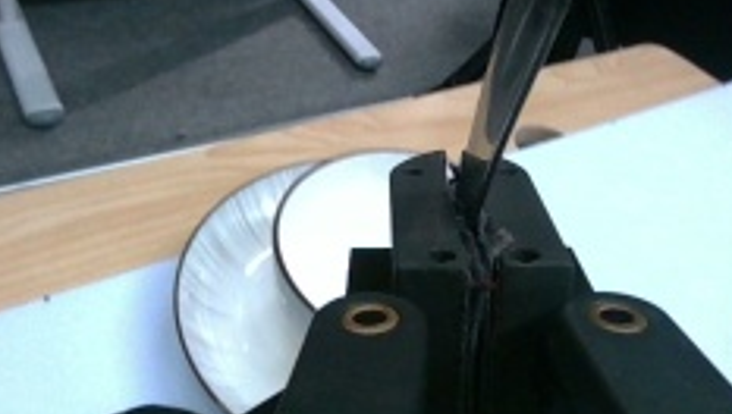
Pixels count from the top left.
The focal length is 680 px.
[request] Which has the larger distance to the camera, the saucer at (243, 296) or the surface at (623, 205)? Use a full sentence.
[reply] Of the saucer at (243, 296) and the surface at (623, 205), the one sitting further away is the surface at (623, 205).
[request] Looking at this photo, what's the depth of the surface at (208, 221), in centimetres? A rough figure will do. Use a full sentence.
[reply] Measured from the camera, the surface at (208, 221) is 32 cm away.
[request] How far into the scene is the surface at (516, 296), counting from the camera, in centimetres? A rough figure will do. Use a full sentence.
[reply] Seen from the camera, the surface at (516, 296) lies at a depth of 8 cm.
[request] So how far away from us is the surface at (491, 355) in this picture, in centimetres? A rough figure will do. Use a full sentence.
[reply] In this image, the depth of the surface at (491, 355) is roughly 8 cm.
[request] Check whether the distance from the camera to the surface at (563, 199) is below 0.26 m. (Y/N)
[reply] N.
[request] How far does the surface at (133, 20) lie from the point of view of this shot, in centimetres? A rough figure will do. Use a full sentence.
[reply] Relative to the camera, the surface at (133, 20) sits at a depth of 166 cm.
